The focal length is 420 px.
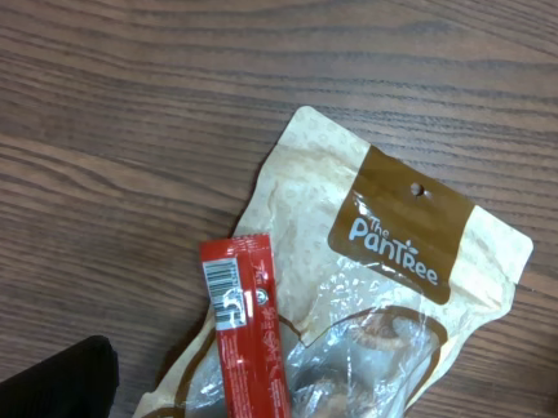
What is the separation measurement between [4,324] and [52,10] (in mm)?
158

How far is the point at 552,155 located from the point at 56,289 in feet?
0.918

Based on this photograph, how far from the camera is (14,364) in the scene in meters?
0.226

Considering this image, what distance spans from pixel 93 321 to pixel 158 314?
3.2 cm

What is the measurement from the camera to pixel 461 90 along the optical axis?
0.739ft

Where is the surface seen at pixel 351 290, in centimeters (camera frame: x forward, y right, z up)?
(20.0, 3.6, -4.0)

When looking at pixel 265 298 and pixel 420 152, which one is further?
pixel 420 152

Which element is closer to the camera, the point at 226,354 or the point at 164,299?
the point at 226,354

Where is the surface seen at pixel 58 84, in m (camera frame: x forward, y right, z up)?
(0.223, -0.108, 0.062)

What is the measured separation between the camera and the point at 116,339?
22.6 centimetres

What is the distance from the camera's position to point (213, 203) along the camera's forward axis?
225mm

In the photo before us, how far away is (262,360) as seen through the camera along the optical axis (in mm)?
196

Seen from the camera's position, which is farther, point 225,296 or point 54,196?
point 54,196

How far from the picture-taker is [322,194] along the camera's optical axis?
20.5 cm

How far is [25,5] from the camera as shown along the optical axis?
0.727ft

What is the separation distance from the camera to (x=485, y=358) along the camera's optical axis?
0.751 feet

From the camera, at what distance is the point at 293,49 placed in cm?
22.4

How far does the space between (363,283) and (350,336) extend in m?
0.028

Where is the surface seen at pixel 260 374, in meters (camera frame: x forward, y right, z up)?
(0.195, -0.008, -0.077)

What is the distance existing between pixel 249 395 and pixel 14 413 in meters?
0.138
